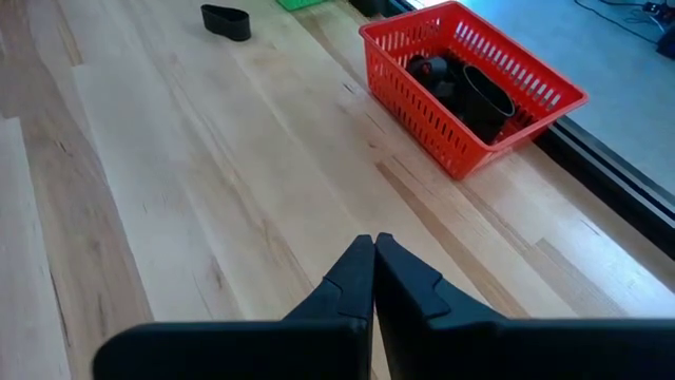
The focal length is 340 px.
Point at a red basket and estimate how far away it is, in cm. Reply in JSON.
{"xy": [435, 30], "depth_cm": 32.3}
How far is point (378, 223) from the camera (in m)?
0.243
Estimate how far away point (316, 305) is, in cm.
6.1
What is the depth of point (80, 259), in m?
0.211
